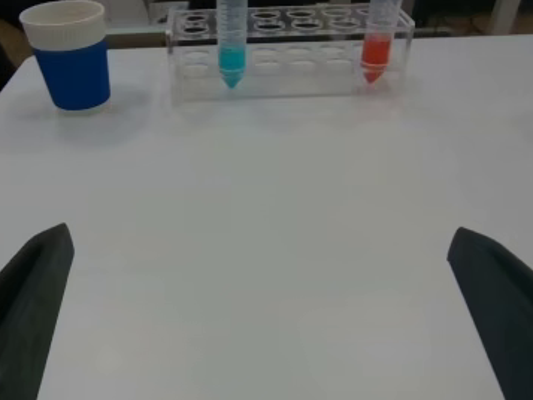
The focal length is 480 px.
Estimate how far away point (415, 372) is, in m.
0.267
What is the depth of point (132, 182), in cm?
40.5
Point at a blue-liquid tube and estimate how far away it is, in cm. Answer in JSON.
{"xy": [236, 32], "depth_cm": 46.2}
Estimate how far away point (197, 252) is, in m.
0.341
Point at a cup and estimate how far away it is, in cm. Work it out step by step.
Location: (63, 24)
Endpoints: (38, 58), (106, 53)
Apparent size = √((106 − 38)² + (58 − 53)²) = 68 px
Physical size ≈ 6.3 cm
Distance from the camera = focal length × physical size / apparent size = 480 × 6.3 / 68 = 44.5 cm
